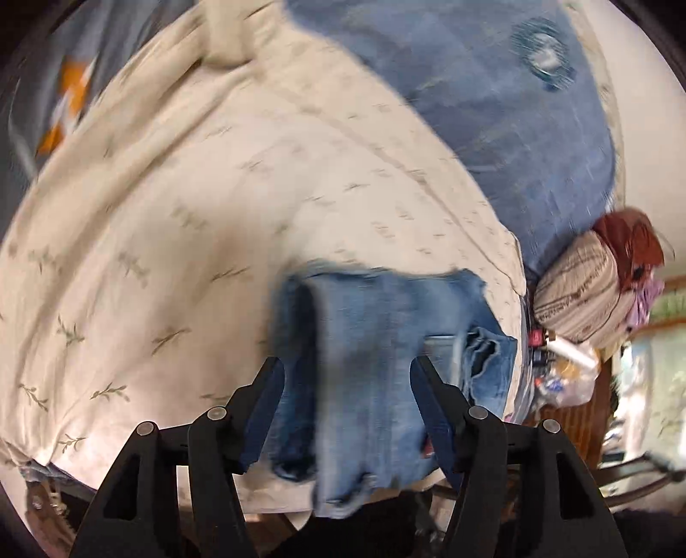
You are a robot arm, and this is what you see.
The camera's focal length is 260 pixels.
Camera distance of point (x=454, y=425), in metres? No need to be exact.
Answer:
0.07
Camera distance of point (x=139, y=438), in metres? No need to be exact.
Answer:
0.05
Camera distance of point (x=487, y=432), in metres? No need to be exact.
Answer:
0.06
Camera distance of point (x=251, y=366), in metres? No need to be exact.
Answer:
0.16
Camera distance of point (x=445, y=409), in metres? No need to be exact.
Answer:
0.08
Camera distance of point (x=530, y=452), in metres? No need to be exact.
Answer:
0.06
